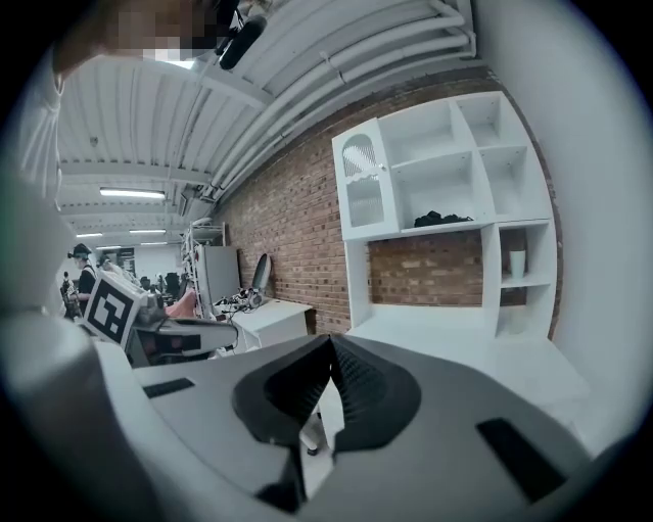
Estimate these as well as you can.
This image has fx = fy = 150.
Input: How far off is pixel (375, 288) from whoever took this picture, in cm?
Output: Its depth is about 106.6 centimeters.
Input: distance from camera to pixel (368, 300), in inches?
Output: 40.5 inches.
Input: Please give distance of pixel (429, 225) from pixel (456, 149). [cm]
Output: Best guess: 48.5 centimeters.
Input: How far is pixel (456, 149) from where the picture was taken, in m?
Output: 0.584 meters, roughly.
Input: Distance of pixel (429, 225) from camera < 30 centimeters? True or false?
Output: false
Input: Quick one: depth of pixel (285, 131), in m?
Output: The depth is 1.308 meters.
